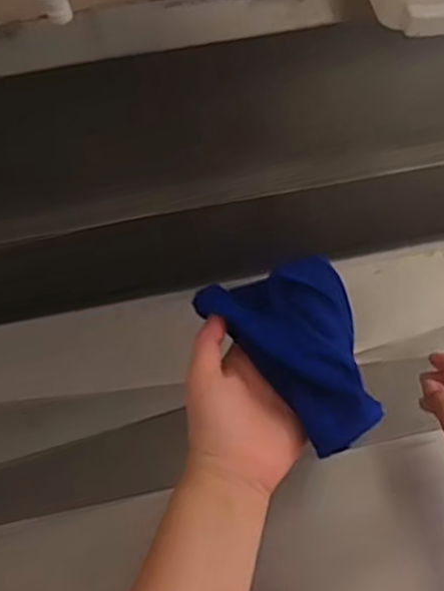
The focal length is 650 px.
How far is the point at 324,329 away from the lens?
47.5cm

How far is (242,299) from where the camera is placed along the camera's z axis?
0.46 metres

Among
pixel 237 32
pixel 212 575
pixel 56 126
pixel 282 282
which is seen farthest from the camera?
pixel 56 126

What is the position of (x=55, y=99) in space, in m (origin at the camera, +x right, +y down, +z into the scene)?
(-0.183, -0.216, 0.712)

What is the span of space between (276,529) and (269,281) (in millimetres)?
394

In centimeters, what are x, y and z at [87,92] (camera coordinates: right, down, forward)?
(-15.1, -22.9, 72.6)

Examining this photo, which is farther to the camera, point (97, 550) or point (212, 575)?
point (97, 550)

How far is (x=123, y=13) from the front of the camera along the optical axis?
55.9 centimetres

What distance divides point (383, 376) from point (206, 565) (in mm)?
482

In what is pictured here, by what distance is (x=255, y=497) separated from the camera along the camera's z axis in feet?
1.42

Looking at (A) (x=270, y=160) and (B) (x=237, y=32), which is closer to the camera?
(B) (x=237, y=32)

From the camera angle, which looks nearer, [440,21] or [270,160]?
[440,21]

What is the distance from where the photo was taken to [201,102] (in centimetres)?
77.2

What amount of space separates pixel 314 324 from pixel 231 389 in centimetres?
7.8

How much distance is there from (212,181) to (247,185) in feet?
0.15

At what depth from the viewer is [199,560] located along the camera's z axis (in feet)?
1.33

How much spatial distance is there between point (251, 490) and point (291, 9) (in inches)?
16.20

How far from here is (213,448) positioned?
431 mm

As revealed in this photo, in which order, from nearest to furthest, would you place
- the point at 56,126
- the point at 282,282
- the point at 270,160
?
the point at 282,282
the point at 56,126
the point at 270,160

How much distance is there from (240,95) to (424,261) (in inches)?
14.98

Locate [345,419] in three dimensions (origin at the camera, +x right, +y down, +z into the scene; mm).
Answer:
(86, 86, 455)

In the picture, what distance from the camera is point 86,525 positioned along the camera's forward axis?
39.01 inches

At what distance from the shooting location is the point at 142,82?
0.74 m
